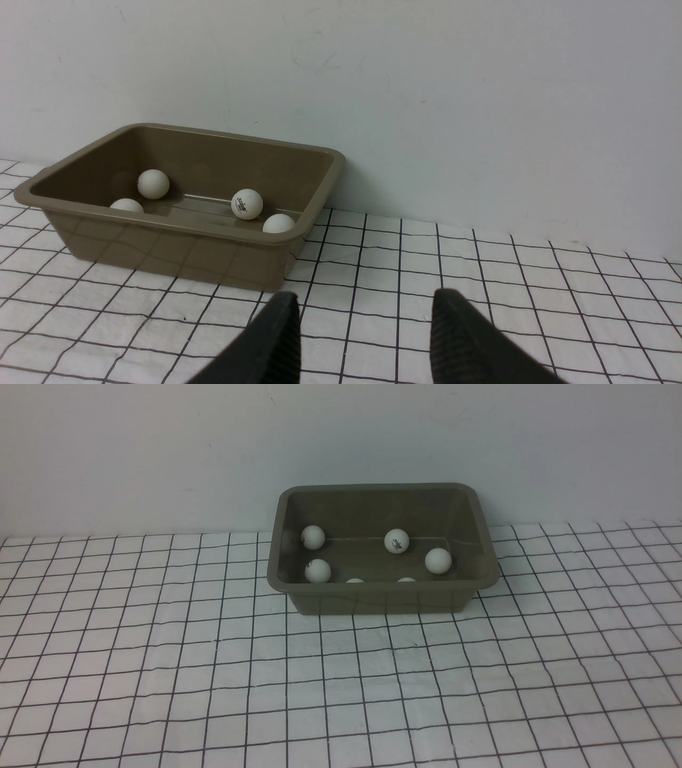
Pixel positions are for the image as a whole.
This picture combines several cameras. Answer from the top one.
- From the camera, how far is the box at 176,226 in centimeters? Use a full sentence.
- The distance from the camera to the box at 176,226 comes out to 45.9 cm.
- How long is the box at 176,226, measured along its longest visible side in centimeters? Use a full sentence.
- The longest measurement of the box at 176,226 is around 30.9 cm.
